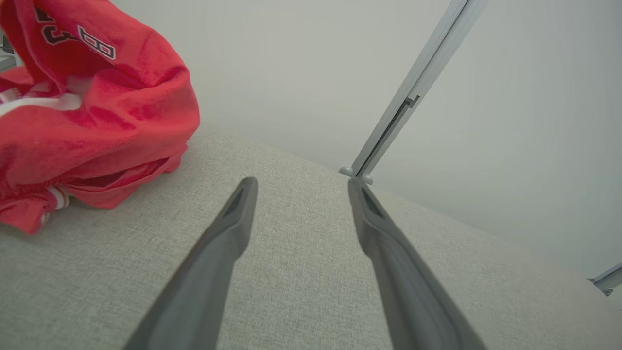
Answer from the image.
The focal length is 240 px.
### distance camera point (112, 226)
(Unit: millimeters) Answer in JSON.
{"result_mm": 192}

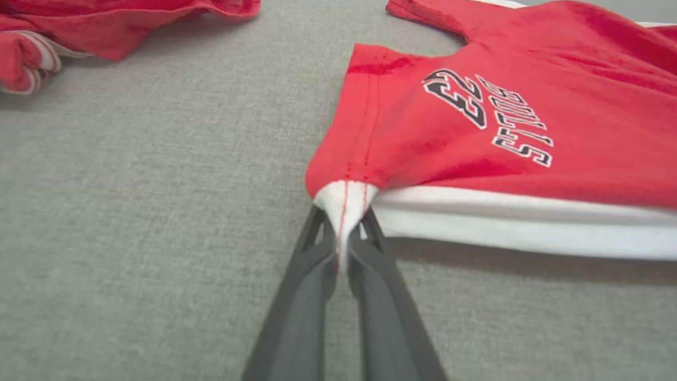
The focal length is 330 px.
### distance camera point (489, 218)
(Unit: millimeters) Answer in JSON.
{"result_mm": 114}

